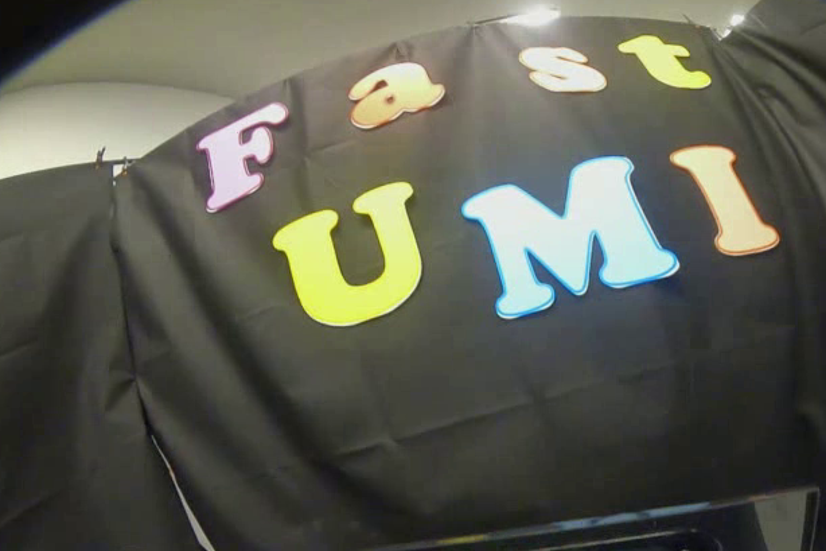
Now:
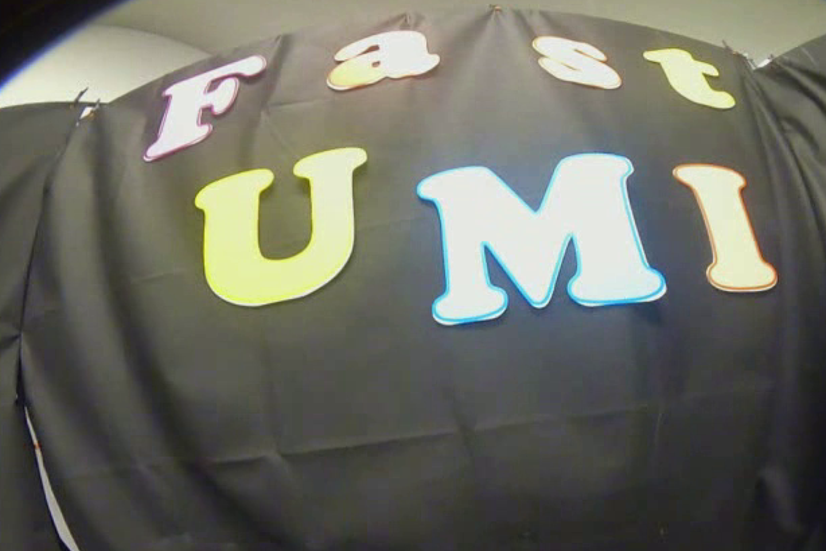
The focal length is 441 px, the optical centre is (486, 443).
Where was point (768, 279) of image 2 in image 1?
[771, 239]
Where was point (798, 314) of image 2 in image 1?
[805, 264]
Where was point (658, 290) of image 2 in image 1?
[673, 266]
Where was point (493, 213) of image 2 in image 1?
[527, 223]
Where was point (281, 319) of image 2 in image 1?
[374, 333]
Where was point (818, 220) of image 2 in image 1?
[802, 179]
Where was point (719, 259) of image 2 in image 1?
[723, 229]
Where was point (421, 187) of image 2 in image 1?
[465, 209]
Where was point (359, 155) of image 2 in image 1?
[406, 188]
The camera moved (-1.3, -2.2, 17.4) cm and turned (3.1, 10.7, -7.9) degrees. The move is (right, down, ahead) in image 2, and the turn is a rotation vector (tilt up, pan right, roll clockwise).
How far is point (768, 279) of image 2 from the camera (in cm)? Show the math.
Same point in image 1: (771, 239)
Lens distortion: too large to triangulate
Depth: about 64.5 cm
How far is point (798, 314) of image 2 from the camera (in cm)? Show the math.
Same point in image 1: (805, 264)
Lens distortion: too large to triangulate
Depth: about 64.9 cm
